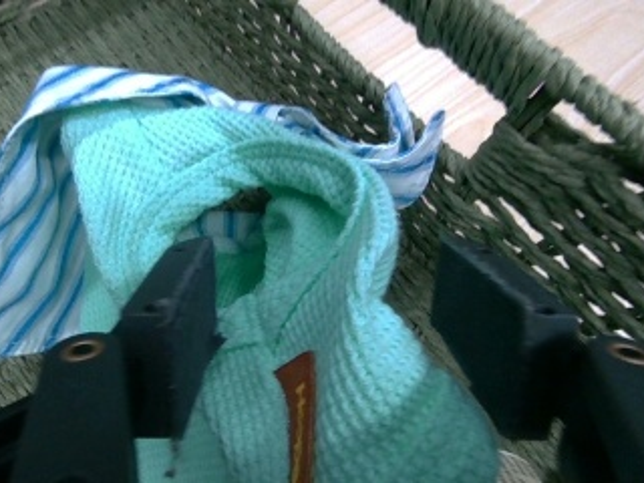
Operator: Is the blue-striped white cloth at pixel (13, 262) less than 30 centimeters away from where the picture was taken? Don't guess: give 'not visible' if it isn't shown.
Robot: Yes
Operator: How far do you reckon point (608, 325) is from point (170, 383)? A rough figure will do.
Robot: 12 centimeters
Operator: Where along the depth axis is point (554, 377), counting from the camera? A rough figure will do.
Robot: 7 centimeters
